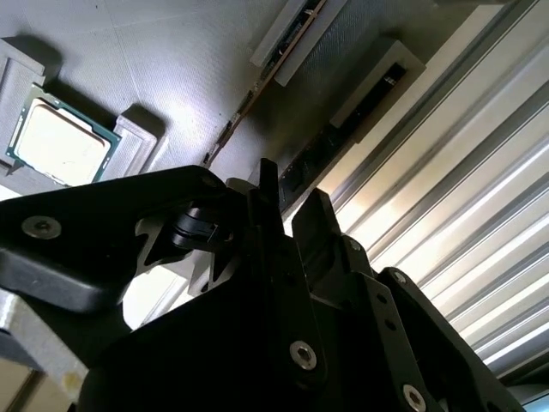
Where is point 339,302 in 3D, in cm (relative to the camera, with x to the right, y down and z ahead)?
(1.9, 2.7, 9.6)

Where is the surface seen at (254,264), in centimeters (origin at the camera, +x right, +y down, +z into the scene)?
(-0.5, 1.5, 8.6)

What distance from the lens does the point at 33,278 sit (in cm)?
6.3

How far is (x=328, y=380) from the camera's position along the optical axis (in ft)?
0.211

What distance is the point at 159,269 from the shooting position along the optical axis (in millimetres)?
198

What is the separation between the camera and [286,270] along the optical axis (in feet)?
0.276

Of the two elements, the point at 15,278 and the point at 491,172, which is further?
the point at 491,172

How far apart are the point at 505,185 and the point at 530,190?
0.014 meters

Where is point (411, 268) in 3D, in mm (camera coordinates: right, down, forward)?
(80, 36, 197)

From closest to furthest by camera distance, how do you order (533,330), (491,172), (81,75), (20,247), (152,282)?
(20,247), (81,75), (491,172), (152,282), (533,330)

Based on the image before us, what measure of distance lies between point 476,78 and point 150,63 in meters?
0.136

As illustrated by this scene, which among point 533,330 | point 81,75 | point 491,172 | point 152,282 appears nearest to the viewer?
point 81,75

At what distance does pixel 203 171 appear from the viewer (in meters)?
0.112

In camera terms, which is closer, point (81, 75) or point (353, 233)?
point (81, 75)

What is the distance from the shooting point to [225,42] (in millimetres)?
131

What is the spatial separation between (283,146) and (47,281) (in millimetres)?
110

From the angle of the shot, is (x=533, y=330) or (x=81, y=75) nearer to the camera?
(x=81, y=75)

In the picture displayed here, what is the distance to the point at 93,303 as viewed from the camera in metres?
0.065

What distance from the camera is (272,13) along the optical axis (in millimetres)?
126

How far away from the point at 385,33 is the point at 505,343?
8.84 inches

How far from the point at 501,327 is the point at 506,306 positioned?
0.066 ft

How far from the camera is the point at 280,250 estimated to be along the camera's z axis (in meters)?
0.092

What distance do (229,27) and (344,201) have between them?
0.314 feet
